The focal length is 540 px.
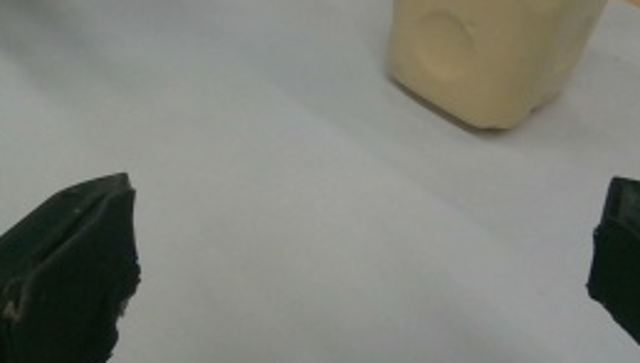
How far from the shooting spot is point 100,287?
0.256 ft

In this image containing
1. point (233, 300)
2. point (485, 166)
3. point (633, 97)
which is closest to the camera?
point (233, 300)

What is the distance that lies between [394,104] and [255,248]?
11.4cm

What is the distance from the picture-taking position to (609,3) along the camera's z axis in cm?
37.2

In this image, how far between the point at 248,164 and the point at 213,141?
23 mm

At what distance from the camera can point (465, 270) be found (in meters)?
0.217

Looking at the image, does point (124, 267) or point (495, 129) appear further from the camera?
point (495, 129)

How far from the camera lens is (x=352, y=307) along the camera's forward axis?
204mm

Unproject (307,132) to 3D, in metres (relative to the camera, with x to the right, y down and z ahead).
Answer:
(-0.006, -0.025, 0.267)

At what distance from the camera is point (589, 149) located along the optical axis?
0.887ft

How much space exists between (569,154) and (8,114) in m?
0.279

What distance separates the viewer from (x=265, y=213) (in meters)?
0.231

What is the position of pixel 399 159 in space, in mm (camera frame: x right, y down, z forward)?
(38, -11, 257)

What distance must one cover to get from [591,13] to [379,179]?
0.404ft

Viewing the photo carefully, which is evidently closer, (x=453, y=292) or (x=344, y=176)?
(x=453, y=292)

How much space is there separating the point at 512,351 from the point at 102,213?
0.165m

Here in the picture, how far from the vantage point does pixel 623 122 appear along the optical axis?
0.938ft

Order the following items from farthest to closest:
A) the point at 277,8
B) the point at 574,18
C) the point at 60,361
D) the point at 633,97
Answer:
the point at 277,8
the point at 633,97
the point at 574,18
the point at 60,361

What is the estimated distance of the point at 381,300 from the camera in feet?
0.676

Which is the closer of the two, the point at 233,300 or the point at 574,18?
the point at 233,300

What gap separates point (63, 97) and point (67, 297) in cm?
23.5

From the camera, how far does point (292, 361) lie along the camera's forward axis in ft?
0.617

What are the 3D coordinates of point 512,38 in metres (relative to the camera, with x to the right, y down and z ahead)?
(0.081, -0.060, 0.225)
